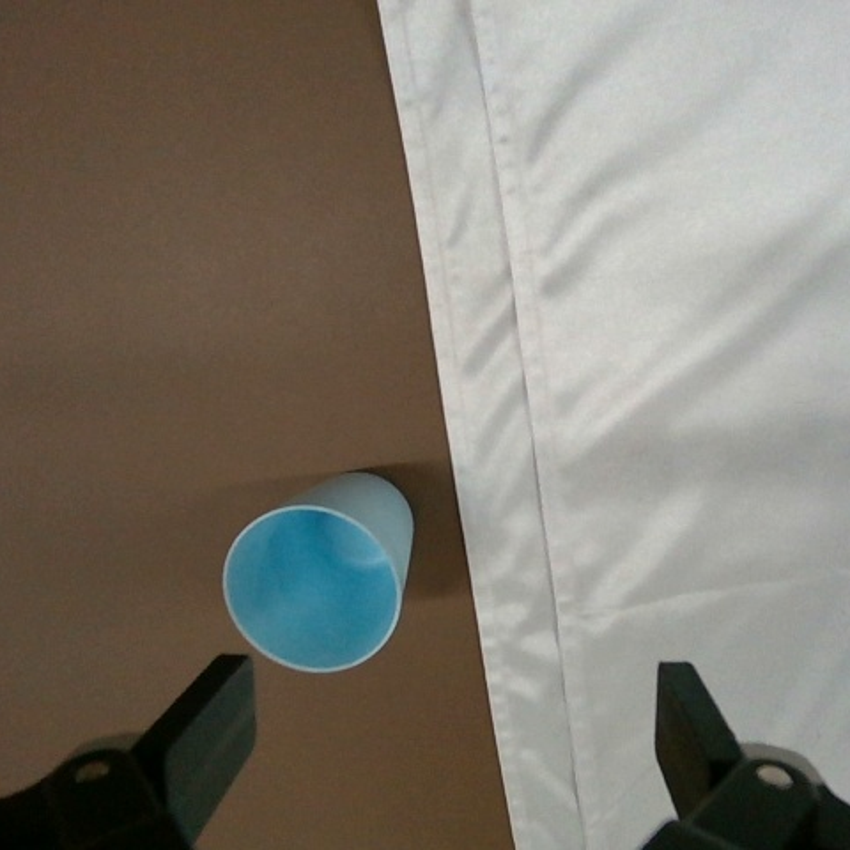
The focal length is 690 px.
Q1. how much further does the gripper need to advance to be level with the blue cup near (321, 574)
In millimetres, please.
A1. 189mm.

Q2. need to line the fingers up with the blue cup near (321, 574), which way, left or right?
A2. The blue cup near (321, 574)? left.

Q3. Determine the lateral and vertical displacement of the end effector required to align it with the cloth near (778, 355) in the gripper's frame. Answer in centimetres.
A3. Move 14.5cm to the right and 8.5cm up.

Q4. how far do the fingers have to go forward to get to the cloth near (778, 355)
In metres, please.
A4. 0.174m.

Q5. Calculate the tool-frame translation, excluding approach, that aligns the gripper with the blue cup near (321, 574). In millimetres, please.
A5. Shift 82mm to the left and 28mm down.

